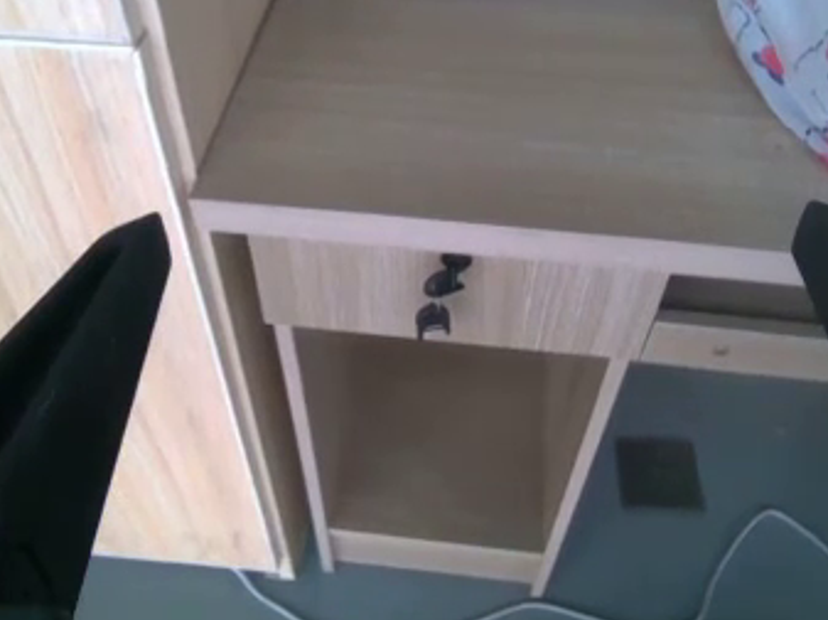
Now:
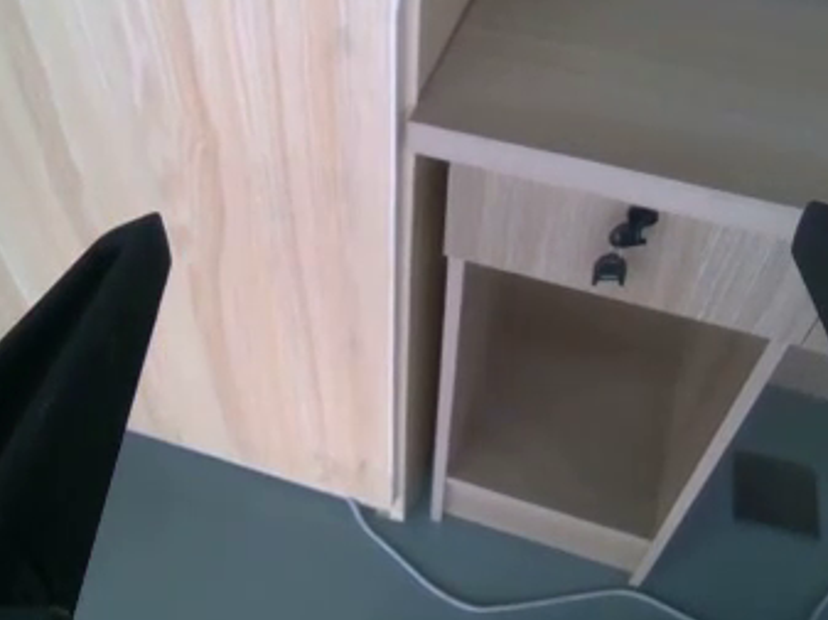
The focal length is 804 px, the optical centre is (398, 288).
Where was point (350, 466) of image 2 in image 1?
[224, 539]
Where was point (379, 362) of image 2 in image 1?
[225, 438]
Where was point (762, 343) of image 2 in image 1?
[604, 361]
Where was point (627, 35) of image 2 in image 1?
[419, 66]
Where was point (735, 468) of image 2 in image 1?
[618, 456]
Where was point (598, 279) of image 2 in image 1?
[423, 329]
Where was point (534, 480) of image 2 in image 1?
[418, 514]
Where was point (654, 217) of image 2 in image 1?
[468, 261]
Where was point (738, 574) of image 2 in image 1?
[633, 564]
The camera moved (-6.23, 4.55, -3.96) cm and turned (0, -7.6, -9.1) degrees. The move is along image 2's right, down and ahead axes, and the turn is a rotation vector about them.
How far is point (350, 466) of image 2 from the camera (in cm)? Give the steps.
In image 1: (224, 539)
Lens distortion: small
With the camera's turn undone = (224, 539) rotated by (0, 7.6, 9.1) degrees = (296, 512)
Shift in x = 296 − 350 = -54 px
Pixels from centre = 296 − 398 = -102 px
Depth = (focal length × move right − pixels from centre × move ahead) ÷ shift = (804 × (-6.23) − (-102) × (-3.96)) ÷ (-54) = (-5008.92 − 403.92) ÷ (-54) = -5412.84 ÷ (-54) = 100.2 cm
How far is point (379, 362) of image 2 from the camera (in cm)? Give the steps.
In image 1: (225, 438)
Lens distortion: small
With the camera's turn undone = (225, 438) rotated by (0, 7.6, 9.1) degrees = (313, 415)
Shift in x = 313 − 379 = -66 px
Pixels from centre = 313 − 398 = -85 px
Depth = (focal length × move right − pixels from centre × move ahead) ÷ shift = (804 × (-6.23) − (-85) × (-3.96)) ÷ (-66) = (-5008.92 − 336.6) ÷ (-66) = -5345.52 ÷ (-66) = 81.0 cm
